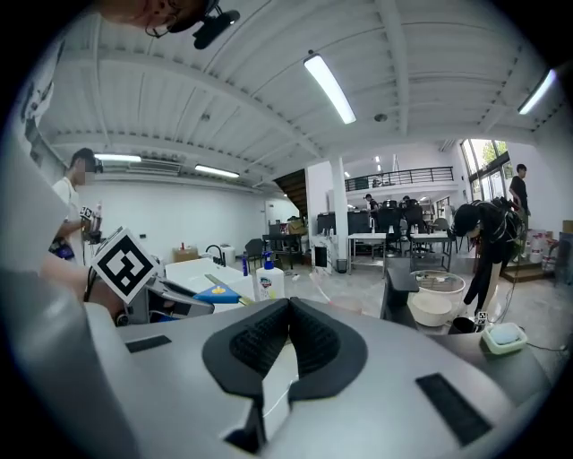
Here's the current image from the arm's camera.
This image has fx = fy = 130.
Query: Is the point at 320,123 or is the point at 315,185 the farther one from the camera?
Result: point at 315,185
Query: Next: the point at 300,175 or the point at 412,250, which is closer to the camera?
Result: point at 412,250
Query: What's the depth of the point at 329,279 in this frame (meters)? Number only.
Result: 2.68
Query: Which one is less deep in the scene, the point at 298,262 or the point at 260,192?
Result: point at 298,262
